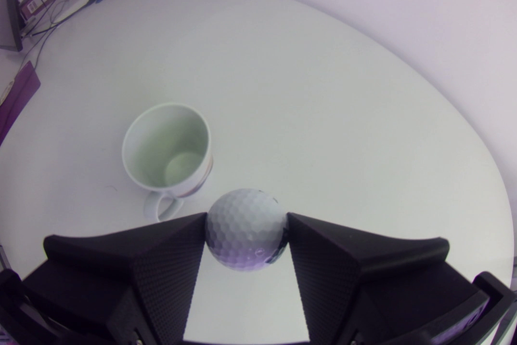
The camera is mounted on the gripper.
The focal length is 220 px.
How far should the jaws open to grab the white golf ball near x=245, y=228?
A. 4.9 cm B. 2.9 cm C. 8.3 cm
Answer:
A. 4.9 cm
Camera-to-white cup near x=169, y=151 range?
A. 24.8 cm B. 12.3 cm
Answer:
A. 24.8 cm
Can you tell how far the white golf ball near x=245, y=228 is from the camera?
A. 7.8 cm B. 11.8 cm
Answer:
B. 11.8 cm
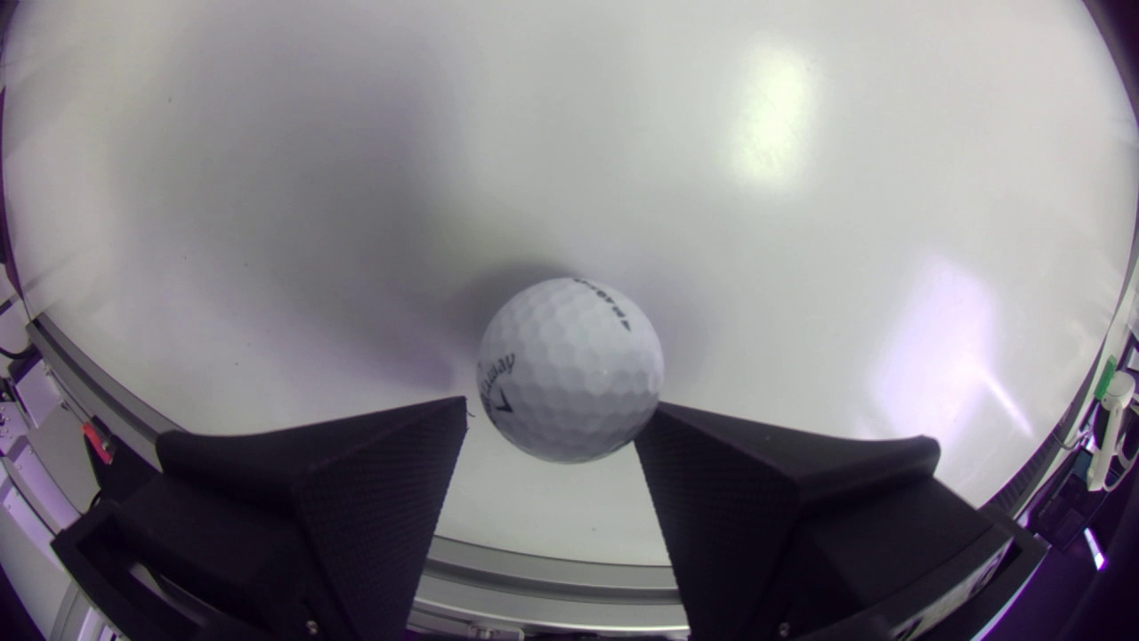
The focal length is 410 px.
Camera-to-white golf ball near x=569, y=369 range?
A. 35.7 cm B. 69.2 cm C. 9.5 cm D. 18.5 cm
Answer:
C. 9.5 cm
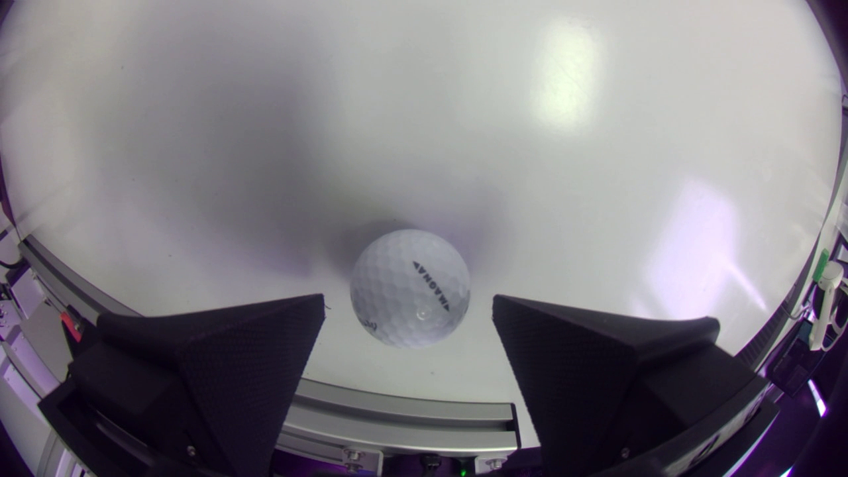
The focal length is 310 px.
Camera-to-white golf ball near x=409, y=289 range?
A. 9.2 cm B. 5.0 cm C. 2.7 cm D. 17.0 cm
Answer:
A. 9.2 cm
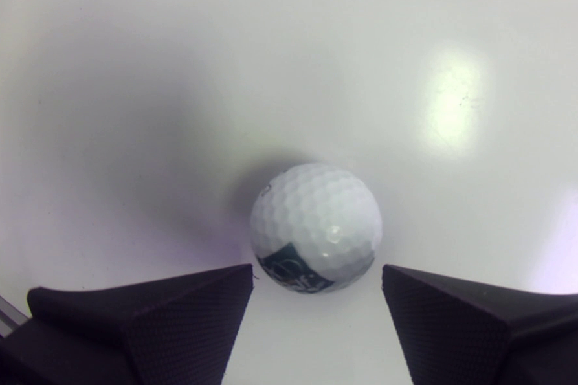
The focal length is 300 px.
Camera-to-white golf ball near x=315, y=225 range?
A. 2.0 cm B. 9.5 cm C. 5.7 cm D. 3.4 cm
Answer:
B. 9.5 cm
